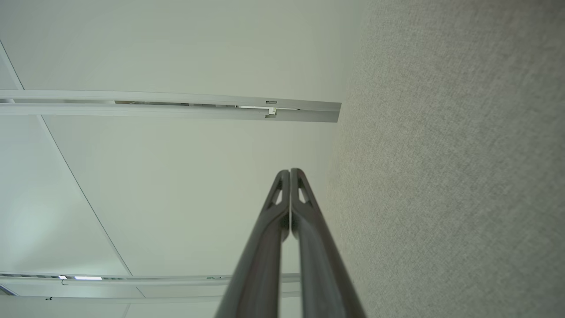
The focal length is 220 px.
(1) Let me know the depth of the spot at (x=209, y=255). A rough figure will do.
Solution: about 113 centimetres
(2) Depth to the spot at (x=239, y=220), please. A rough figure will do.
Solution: about 101 centimetres
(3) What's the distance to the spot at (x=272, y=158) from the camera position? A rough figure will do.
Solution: about 83 centimetres
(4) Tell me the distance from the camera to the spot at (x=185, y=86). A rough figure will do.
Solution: about 67 centimetres
